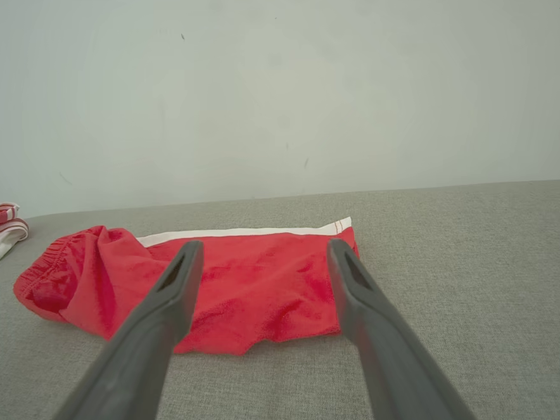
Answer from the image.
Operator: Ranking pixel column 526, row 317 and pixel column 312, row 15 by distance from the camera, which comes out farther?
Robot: pixel column 312, row 15
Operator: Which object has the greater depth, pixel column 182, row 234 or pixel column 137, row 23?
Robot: pixel column 137, row 23
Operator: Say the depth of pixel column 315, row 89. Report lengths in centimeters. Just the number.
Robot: 53
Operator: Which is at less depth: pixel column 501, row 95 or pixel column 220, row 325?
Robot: pixel column 220, row 325
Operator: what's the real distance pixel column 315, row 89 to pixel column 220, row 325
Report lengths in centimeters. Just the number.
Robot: 44
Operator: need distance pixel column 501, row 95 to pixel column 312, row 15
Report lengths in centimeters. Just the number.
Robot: 32
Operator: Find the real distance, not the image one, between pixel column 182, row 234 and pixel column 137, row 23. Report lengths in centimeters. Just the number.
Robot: 42
